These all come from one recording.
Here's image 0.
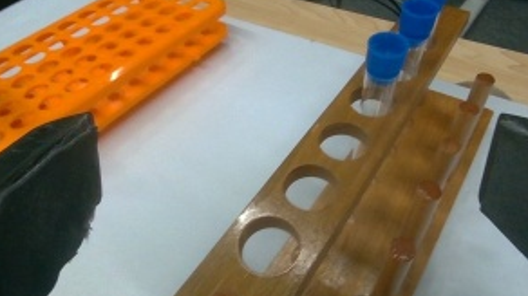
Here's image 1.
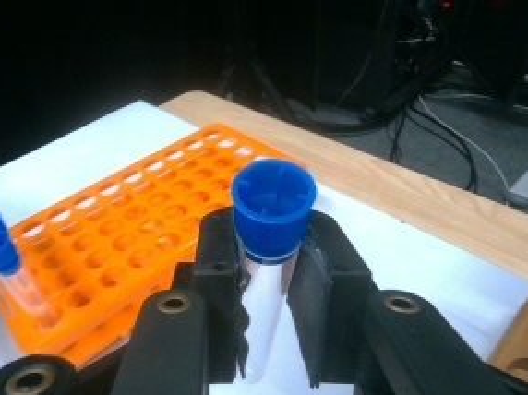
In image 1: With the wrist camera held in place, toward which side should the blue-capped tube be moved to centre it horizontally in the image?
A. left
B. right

B. right

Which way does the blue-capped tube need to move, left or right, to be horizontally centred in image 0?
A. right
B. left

B. left

